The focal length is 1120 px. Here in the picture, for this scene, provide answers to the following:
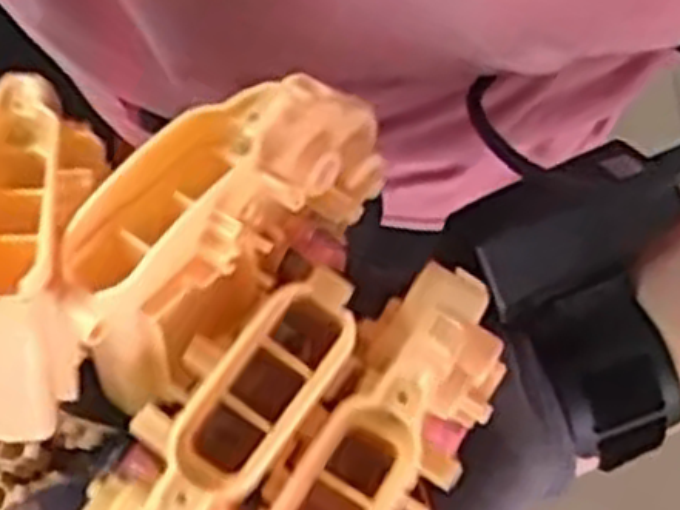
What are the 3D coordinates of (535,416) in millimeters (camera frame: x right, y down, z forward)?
(59, 49, 352)

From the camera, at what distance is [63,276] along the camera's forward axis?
249 mm

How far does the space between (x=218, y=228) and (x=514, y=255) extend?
0.380ft

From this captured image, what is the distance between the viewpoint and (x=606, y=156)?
1.195ft

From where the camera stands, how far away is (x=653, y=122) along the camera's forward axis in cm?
47.8

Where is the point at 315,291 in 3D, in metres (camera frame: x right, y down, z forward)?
(-0.006, 0.009, 0.275)

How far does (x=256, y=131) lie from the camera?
10.46 inches

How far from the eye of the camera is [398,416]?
26.6 centimetres

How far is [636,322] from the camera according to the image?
1.158ft

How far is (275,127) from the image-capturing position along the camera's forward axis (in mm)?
267

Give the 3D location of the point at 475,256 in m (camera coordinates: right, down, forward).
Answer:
(0.039, 0.000, 0.337)

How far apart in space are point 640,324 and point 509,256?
4.8 cm

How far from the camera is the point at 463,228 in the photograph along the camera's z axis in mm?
345

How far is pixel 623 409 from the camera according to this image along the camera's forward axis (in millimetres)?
351

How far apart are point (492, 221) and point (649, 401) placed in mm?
73
